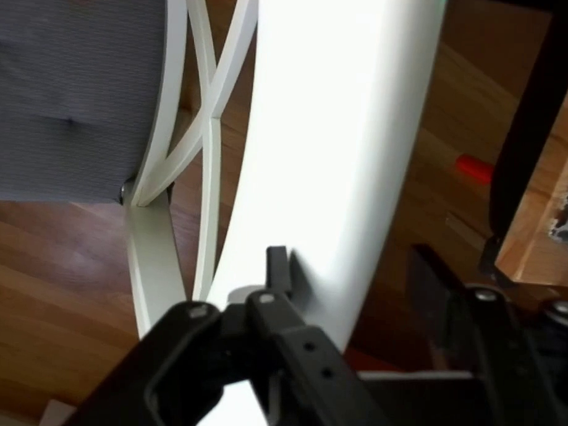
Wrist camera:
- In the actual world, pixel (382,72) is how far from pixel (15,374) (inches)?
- About 55.9 inches.
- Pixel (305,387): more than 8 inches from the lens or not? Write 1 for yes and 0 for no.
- 0
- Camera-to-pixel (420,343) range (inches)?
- Estimated at 54.2 inches.
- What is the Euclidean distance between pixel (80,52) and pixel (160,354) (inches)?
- About 19.5 inches.
